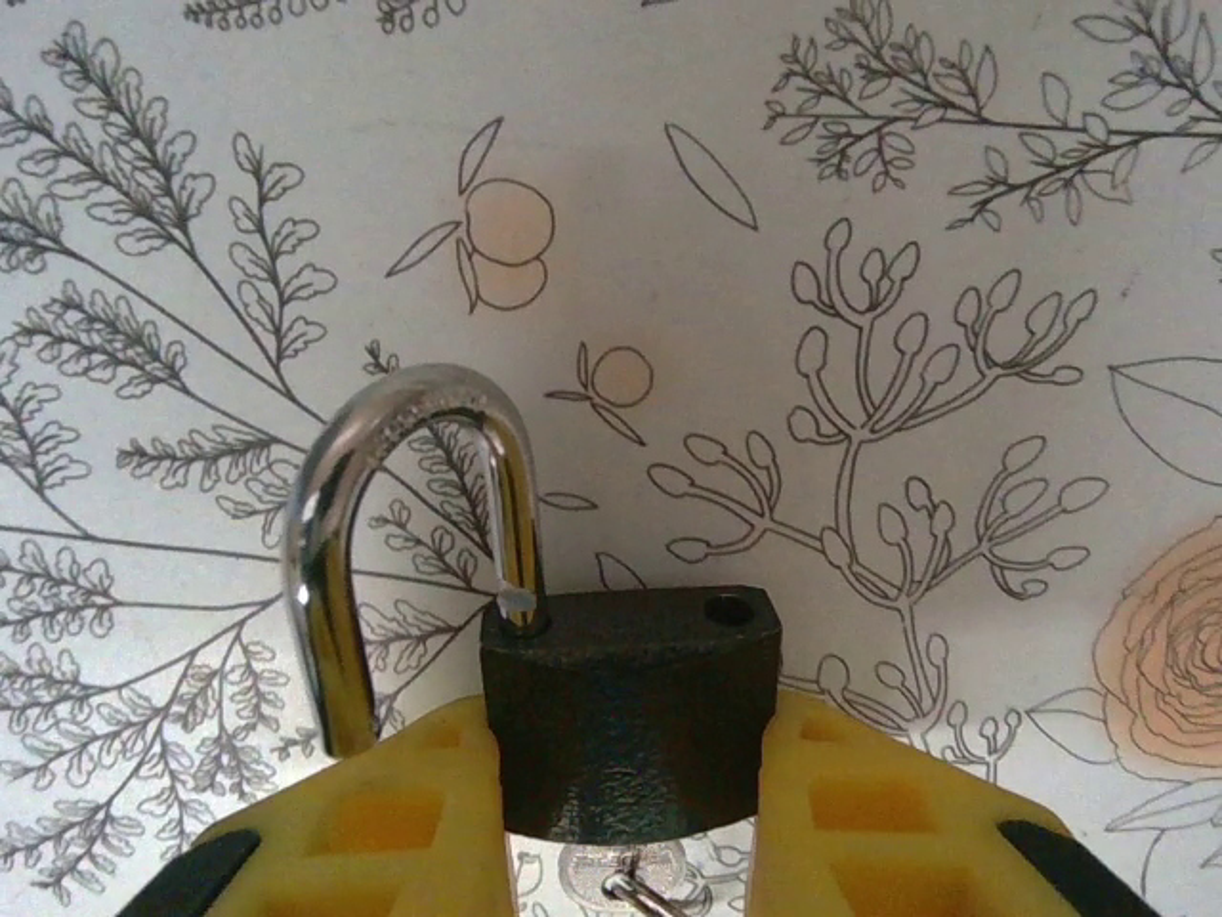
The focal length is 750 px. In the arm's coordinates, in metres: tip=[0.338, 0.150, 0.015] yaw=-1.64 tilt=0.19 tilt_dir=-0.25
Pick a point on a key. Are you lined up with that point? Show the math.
Key: pixel (627, 887)
Going straight down, the gripper lands at: (626, 742)
Offset right in the image: about -0.001 m
Offset up in the image: about -0.021 m
Image right, in the arm's axes = (cos(yaw), sin(yaw)) = (cos(-1.64), sin(-1.64)) = (-0.069, -0.998)
Image up, in the arm's axes = (-sin(yaw), cos(yaw)) = (0.998, -0.069)
Move = offset right * image right + offset up * image up = -0.001 * (-0.069, -0.998) + (-0.021) * (0.998, -0.069) = (-0.021, 0.002) m
Target = tip + move = (0.338, 0.150) + (-0.021, 0.002) = (0.317, 0.152) m
Distance to move = sqrt((-0.021)^2 + 0.002^2) = 0.021 m
Lined up (within 0.02 m)? 0.021 >= 0.02, so no
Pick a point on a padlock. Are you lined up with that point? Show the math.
Padlock: pixel (631, 717)
Going straight down, the gripper lands at: (626, 742)
Offset right in the image: about 0.000 m
Offset up in the image: about 0.012 m
Image right, in the arm's axes = (cos(yaw), sin(yaw)) = (cos(-1.64), sin(-1.64)) = (-0.069, -0.998)
Image up, in the arm's axes = (-sin(yaw), cos(yaw)) = (0.998, -0.069)
Move = offset right * image right + offset up * image up = 0.000 * (-0.069, -0.998) + 0.012 * (0.998, -0.069) = (0.012, -0.001) m
Target = tip + move = (0.338, 0.150) + (0.012, -0.001) = (0.350, 0.149) m
Distance to move = sqrt(0.012^2 + (-0.001)^2) = 0.012 m
Lined up (within 0.02 m)? 0.012 < 0.02, so yes
